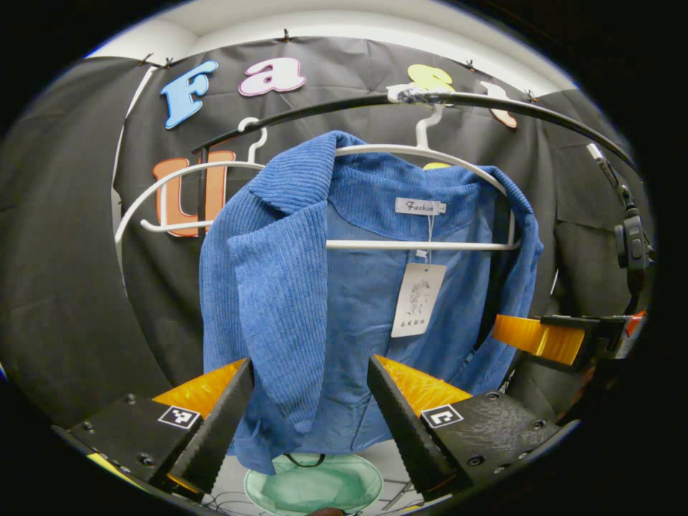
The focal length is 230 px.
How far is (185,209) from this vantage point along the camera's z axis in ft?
1.911

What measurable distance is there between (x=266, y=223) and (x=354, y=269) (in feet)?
0.291

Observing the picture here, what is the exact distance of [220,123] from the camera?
0.531 meters

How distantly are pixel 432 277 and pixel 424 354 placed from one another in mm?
126

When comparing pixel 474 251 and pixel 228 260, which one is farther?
pixel 474 251

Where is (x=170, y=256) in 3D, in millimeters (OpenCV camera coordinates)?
(-570, -10, 602)

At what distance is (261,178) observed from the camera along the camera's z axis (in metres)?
0.143

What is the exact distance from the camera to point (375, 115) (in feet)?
1.830

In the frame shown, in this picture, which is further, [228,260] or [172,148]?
[172,148]

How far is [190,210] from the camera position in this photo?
588mm

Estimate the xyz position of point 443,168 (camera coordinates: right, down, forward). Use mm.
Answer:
(108, -107, 210)

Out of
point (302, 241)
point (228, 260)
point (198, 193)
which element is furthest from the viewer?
point (198, 193)

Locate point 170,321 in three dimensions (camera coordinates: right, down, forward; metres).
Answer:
(-0.650, 0.278, 0.657)

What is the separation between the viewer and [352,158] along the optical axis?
17.6 cm

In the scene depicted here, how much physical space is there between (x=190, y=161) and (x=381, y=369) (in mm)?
788

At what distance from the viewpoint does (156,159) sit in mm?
517

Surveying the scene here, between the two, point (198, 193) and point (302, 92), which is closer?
point (198, 193)

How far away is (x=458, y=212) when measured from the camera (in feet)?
0.675

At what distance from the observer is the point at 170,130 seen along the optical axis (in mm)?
501

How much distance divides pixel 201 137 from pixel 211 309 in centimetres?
70.7

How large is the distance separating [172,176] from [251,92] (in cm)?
62.0

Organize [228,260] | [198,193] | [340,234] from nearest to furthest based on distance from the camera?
[228,260]
[340,234]
[198,193]

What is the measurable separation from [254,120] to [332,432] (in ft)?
1.799
